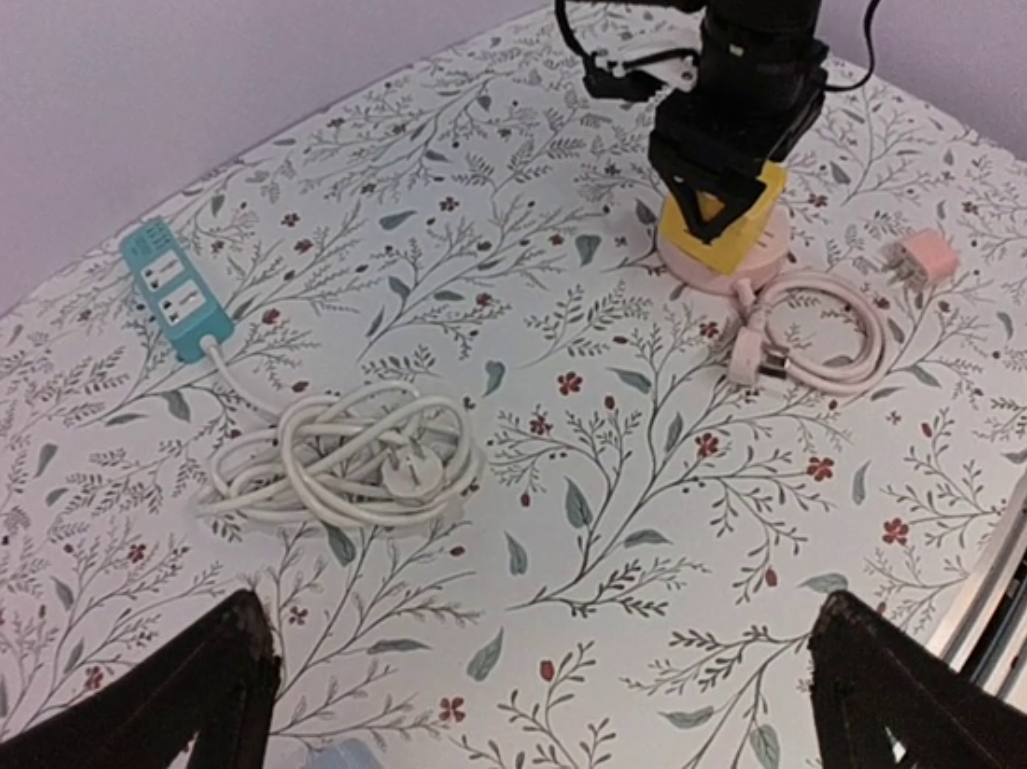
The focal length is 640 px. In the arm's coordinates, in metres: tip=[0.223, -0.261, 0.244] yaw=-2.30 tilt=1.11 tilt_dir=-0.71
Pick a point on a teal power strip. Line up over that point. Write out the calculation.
Teal power strip: at (185, 310)
Going straight down, the gripper lands at: (555, 713)
Offset right in the picture ≈ -0.274 m
Offset up in the picture ≈ 0.250 m
Picture right, in the arm's axes = (cos(yaw), sin(yaw)) = (cos(-2.30), sin(-2.30)) = (-0.666, -0.746)
Picture up, in the arm's axes = (-sin(yaw), cos(yaw)) = (0.746, -0.666)
Move = offset right × picture right + offset up × picture up = -0.274 × (-0.666, -0.746) + 0.250 × (0.746, -0.666) = (0.369, 0.038) m
Goal = tip + move = (0.223, -0.261) + (0.369, 0.038) = (0.592, -0.223) m
Length of the move = √(0.369² + 0.038²) = 0.371 m
Lined up already (within 0.02 m)? 0.371 ≥ 0.02, so no
